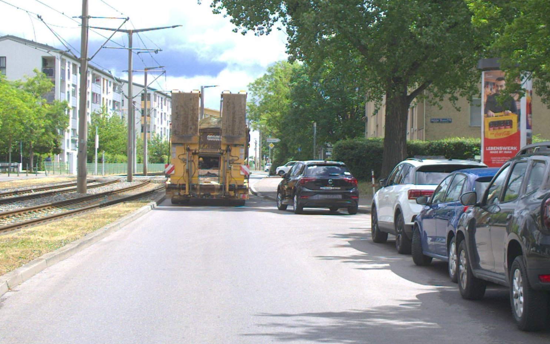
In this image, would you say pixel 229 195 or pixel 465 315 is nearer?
pixel 465 315

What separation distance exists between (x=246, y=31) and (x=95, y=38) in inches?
349

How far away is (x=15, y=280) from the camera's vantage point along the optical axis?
1462cm

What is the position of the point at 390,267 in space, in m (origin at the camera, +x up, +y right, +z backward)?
(-1.37, 1.66, -18.44)

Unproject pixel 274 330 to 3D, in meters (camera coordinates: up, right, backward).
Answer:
(-1.44, -0.01, -11.63)

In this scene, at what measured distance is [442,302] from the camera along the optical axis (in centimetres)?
1407

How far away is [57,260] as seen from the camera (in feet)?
57.6

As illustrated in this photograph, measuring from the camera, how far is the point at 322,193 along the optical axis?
33.6m

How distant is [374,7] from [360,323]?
3148 cm

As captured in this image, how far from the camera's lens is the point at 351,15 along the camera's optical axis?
41.8 m

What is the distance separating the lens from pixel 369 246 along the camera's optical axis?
73.7 feet

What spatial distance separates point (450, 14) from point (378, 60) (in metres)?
3.44

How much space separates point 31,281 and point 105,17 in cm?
3711

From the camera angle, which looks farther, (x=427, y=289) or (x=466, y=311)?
(x=427, y=289)

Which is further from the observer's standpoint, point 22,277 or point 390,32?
point 390,32

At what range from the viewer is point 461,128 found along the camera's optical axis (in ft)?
189

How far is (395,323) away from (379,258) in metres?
7.85

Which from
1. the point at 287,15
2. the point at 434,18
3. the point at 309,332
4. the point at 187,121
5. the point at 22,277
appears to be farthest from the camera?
the point at 287,15

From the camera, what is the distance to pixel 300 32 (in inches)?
1754

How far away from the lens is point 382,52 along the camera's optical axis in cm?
4370

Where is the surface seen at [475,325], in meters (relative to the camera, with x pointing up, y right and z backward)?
(-1.46, 1.91, -12.17)

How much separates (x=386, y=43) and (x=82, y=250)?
26.4 m

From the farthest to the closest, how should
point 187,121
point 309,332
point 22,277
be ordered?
point 187,121, point 22,277, point 309,332
